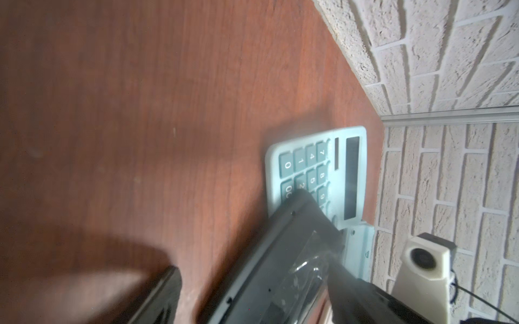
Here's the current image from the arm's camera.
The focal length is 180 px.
**Question:** The blue calculator @ column 319, row 162 — how much sideways and how much up or down to line up? (Unit: centimetres)
**Answer:** right by 6.5 centimetres and up by 0.8 centimetres

**Question:** Tool tip moves 20 centimetres along its heading. Still short of the blue calculator @ column 319, row 162 afterwards? Write 1 for yes and 0 for no.
**Answer:** 0

